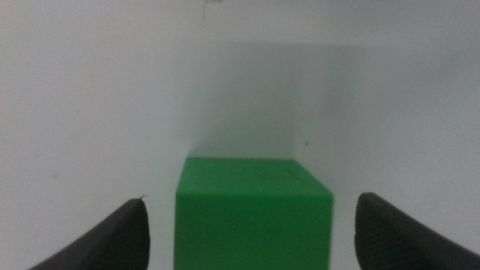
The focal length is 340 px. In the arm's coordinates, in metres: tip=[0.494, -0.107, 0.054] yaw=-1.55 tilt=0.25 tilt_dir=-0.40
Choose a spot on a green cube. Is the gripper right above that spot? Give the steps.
Green cube: at (253, 214)
Going straight down, the gripper lands at: (254, 218)
Gap right in the picture ≈ -0.001 m
Gap up in the picture ≈ 0.004 m
Picture right, in the arm's axes = (cos(yaw), sin(yaw)) = (cos(-1.55), sin(-1.55)) = (0.021, -1.000)
Picture up, in the arm's axes = (-sin(yaw), cos(yaw)) = (1.000, 0.021)
Move = gap right × picture right + gap up × picture up = -0.001 × (0.021, -1.000) + 0.004 × (1.000, 0.021) = (0.004, 0.001) m
Target = tip + move = (0.494, -0.107) + (0.004, 0.001) = (0.498, -0.106) m
Length of the move = √(0.004² + 0.001²) = 0.004 m
Lined up (within 0.02 m)? 0.004 < 0.02, so yes
